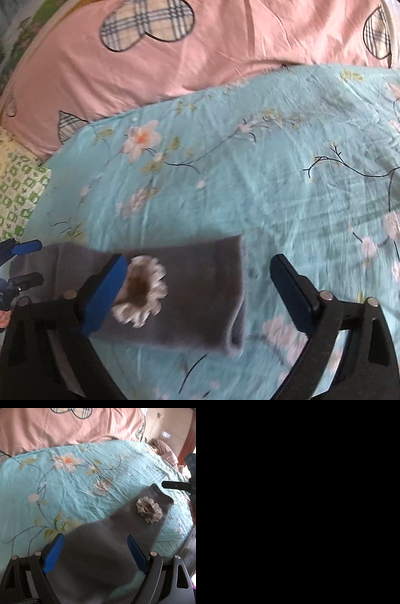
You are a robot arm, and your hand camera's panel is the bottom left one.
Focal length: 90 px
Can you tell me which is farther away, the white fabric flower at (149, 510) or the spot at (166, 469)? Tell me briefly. Probably the spot at (166, 469).
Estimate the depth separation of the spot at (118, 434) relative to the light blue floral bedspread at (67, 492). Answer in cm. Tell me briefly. My estimate is 19.6 cm.
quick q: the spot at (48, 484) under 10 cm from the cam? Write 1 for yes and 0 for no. 0
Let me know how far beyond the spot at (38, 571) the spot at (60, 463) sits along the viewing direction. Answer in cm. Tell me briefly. About 22.9 cm further away.
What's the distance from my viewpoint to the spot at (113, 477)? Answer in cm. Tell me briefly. It's about 27.3 cm away.
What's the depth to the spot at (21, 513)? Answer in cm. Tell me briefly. Approximately 16.6 cm.
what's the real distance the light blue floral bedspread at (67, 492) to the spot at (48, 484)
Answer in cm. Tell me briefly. They're about 6.6 cm apart.
